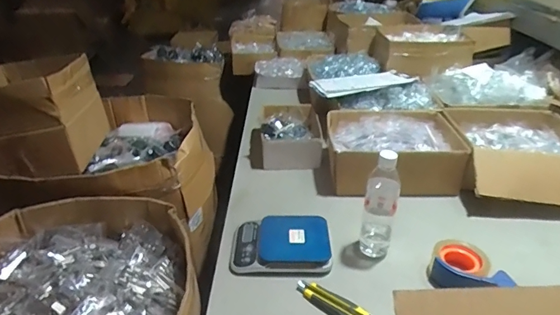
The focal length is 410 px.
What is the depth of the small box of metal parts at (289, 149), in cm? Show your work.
Edges: (260, 144), (326, 145)
Physical size ~ 19.8 cm
Size in pixels = sqrt((326 - 260)**2 + (145 - 144)**2) = 66 px
Distance from the camera = focal length * physical size / size in pixels = 410 * 19.8 / 66 = 123.0 cm
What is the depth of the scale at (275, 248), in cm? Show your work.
Edges: (231, 247), (331, 246)
Physical size ~ 20.6 cm
Size in pixels = sqrt((331 - 231)**2 + (247 - 246)**2) = 100 px
Distance from the camera = focal length * physical size / size in pixels = 410 * 20.6 / 100 = 84.5 cm
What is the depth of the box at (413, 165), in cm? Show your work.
Edges: (327, 152), (470, 152)
Physical size ~ 38.3 cm
Size in pixels = 470 - 327 = 143 px
Distance from the camera = focal length * physical size / size in pixels = 410 * 38.3 / 143 = 109.8 cm
